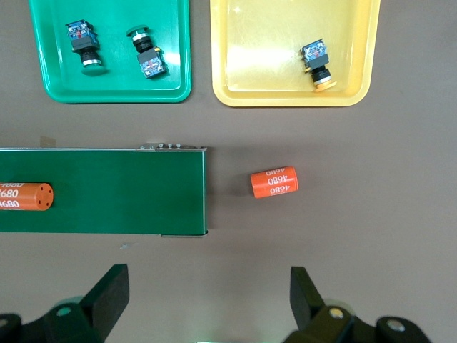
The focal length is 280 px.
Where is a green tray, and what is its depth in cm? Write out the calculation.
Pixel: (124, 83)
Edge pixels: (38, 51), (189, 51)
Span in the image = 189 − 38 = 151 px
True span ≈ 25.2 cm
Distance = focal length × true span / span in the image = 280 × 25.2 / 151 = 46.7 cm
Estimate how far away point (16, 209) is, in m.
0.481
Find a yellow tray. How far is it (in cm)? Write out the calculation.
Pixel: (259, 36)
Edge pixels: (212, 53), (373, 53)
Span in the image = 373 − 212 = 161 px
True span ≈ 26.4 cm
Distance = focal length × true span / span in the image = 280 × 26.4 / 161 = 45.9 cm
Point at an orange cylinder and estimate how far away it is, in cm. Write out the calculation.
Pixel: (18, 196)
Edge pixels: (26, 183), (26, 209)
Span in the image = 209 − 183 = 26 px
True span ≈ 4.3 cm
Distance = focal length × true span / span in the image = 280 × 4.3 / 26 = 46.3 cm
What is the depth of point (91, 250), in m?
0.583
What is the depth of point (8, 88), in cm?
49.4
